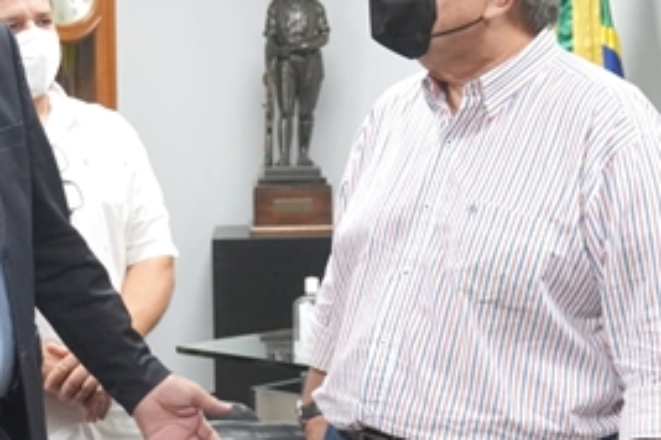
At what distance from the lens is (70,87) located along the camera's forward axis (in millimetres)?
5753

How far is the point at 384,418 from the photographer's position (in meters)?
1.97

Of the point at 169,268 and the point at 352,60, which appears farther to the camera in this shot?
the point at 352,60

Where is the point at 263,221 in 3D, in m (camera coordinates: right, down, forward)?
(-0.26, 0.00, 6.37)

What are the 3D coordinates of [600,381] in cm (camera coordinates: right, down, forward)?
(32, 19, 193)

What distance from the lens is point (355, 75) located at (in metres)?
6.68

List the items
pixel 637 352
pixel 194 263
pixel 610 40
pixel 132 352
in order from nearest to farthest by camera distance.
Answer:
pixel 637 352 → pixel 132 352 → pixel 610 40 → pixel 194 263

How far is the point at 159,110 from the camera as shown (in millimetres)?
6474

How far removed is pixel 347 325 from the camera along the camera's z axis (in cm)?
213

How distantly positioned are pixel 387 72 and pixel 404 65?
0.12m

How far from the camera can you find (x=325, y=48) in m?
6.78

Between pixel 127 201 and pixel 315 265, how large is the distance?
3411mm

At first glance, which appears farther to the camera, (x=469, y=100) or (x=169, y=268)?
(x=169, y=268)

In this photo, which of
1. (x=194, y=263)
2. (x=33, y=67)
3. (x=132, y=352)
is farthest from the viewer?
(x=194, y=263)

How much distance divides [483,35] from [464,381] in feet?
1.44

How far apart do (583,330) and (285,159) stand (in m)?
4.54

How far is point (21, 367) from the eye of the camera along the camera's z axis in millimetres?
2015

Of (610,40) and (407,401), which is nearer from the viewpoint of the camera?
(407,401)

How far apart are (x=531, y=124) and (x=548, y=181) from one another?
9cm

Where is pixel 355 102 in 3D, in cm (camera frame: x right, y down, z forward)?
(10, -48, 671)

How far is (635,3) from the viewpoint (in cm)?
572

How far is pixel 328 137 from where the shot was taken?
270 inches

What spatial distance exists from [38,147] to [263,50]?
474cm
